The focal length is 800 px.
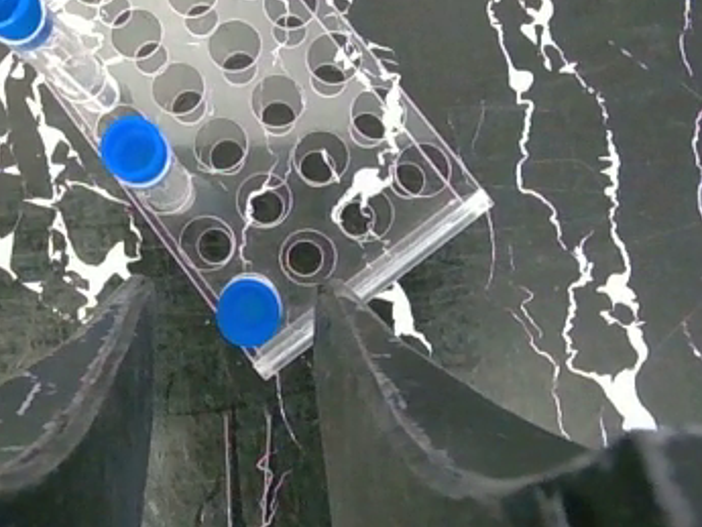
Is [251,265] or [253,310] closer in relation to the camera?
[253,310]

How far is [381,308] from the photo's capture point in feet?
0.802

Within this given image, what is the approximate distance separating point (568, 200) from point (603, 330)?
0.131ft

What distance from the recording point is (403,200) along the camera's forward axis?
242 mm

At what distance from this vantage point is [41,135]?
9.23 inches

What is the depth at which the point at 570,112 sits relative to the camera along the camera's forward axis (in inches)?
9.81

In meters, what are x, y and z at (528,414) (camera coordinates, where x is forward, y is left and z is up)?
(0.249, -0.051, -0.044)

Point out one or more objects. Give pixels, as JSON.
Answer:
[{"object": "clear tube rack", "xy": [259, 70]}]

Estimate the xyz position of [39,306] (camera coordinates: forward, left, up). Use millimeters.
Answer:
(235, 95, -13)

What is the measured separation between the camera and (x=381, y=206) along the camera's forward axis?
240mm

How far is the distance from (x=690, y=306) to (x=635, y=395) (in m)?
0.031

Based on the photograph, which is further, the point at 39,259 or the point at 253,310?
the point at 39,259

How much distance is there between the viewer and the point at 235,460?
241 mm

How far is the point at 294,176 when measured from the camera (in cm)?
23.7

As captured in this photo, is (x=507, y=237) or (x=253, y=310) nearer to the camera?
(x=253, y=310)

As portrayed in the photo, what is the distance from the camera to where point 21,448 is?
72 mm

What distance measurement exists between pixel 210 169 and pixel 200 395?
6.8 centimetres

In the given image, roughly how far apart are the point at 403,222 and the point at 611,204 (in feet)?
0.207
